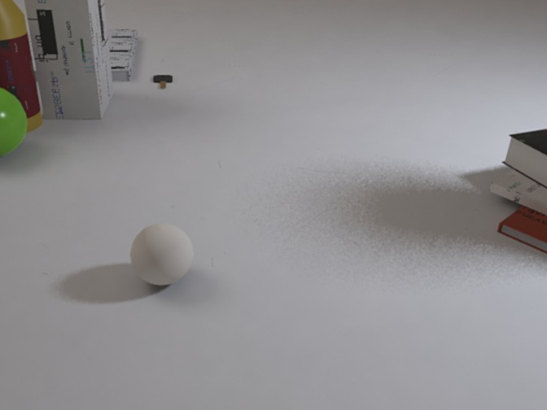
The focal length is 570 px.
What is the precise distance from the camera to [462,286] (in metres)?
0.415

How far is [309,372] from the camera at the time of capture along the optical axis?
13.30 inches

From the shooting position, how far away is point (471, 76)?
873 millimetres

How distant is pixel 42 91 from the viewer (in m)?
0.636

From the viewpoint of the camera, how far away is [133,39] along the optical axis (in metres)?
0.909

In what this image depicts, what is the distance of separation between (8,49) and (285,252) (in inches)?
14.06

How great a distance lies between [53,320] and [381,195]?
0.992 feet

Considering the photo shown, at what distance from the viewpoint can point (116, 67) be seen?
2.562 ft

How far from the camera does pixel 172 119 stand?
66.9cm

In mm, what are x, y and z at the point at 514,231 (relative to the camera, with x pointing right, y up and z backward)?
(200, -22, -473)

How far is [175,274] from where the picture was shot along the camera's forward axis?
1.265ft

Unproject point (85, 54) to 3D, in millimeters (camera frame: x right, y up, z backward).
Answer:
(-204, 162, -620)

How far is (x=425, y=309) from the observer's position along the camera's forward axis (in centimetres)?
39.1

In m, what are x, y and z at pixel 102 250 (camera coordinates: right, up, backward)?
(-0.130, -0.034, -0.436)
